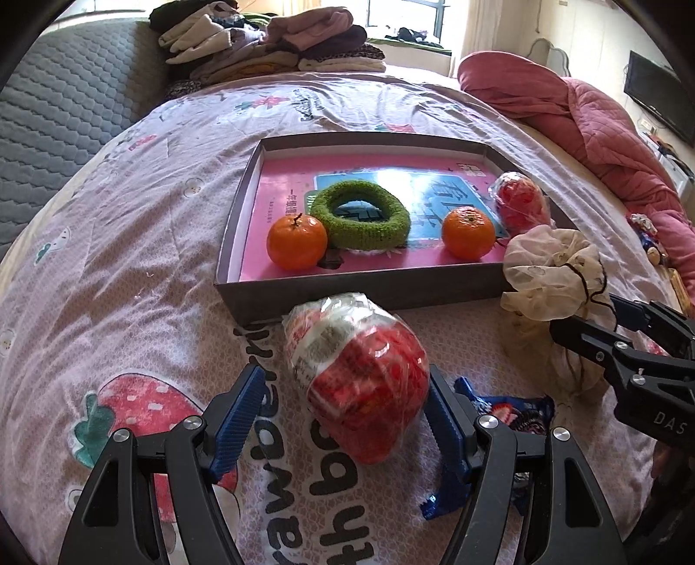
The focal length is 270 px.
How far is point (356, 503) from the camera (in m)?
0.097
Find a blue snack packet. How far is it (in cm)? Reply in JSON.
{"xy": [524, 414], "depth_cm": 9.9}
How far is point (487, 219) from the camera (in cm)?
16.6
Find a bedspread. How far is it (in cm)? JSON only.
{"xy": [117, 326], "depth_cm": 14.5}
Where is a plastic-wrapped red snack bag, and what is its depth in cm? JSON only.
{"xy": [360, 367], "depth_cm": 9.0}
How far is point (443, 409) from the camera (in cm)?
8.3
